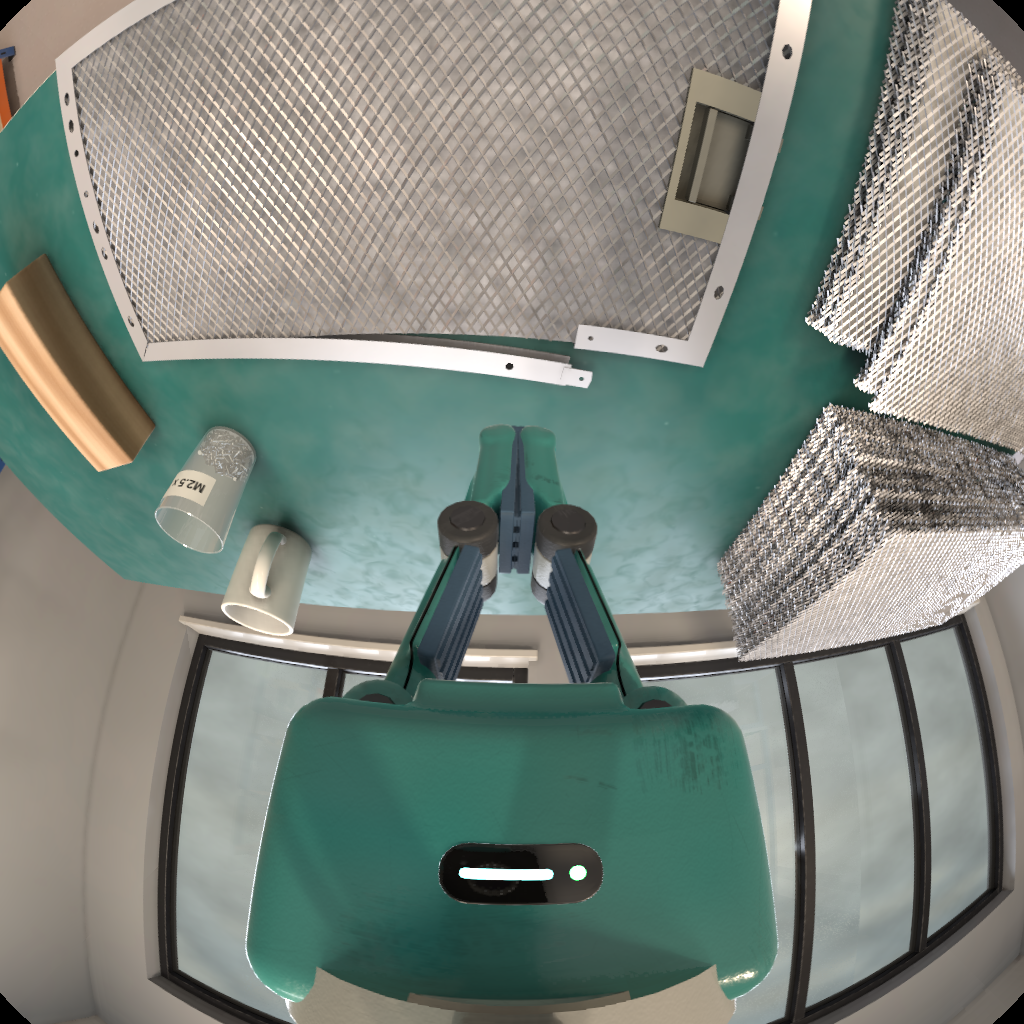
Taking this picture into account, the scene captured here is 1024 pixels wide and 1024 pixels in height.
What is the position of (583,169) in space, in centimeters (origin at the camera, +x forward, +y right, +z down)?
(14.4, 3.2, -15.3)

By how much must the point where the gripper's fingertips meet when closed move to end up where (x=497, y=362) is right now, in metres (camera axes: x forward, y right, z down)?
(0.096, -0.010, -0.075)

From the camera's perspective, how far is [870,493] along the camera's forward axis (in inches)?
8.01

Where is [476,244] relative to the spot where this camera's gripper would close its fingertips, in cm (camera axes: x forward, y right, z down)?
(4.1, -1.9, -11.9)

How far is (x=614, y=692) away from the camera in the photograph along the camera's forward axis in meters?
0.061

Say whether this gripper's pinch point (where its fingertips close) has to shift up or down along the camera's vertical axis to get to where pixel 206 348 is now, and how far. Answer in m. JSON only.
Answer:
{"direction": "up", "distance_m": 0.096}

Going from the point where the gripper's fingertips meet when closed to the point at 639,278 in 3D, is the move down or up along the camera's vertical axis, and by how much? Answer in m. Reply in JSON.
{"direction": "up", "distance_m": 0.109}

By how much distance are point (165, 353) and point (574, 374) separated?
279 millimetres

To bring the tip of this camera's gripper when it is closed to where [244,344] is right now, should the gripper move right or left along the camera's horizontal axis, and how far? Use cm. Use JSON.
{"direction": "left", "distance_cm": 16.8}

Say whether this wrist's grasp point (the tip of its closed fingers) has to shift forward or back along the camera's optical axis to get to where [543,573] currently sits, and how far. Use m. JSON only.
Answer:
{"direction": "back", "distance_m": 0.029}

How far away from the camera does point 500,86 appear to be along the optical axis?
113 millimetres

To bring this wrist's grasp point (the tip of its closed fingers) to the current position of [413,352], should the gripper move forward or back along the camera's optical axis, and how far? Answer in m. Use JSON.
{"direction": "forward", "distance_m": 0.091}

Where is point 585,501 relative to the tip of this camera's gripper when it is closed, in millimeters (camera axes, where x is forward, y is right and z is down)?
(214, 60, 2)

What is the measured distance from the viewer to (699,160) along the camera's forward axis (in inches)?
5.15

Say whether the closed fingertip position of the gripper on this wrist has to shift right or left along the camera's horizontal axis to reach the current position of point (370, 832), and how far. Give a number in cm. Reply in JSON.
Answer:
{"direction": "left", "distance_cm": 1.8}

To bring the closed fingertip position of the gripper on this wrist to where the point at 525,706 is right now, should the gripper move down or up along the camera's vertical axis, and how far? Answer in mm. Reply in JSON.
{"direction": "down", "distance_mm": 40}

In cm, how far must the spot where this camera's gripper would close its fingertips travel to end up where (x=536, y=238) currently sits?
12.7

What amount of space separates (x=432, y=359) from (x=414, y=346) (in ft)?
0.044

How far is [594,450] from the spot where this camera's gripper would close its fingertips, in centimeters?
17.9
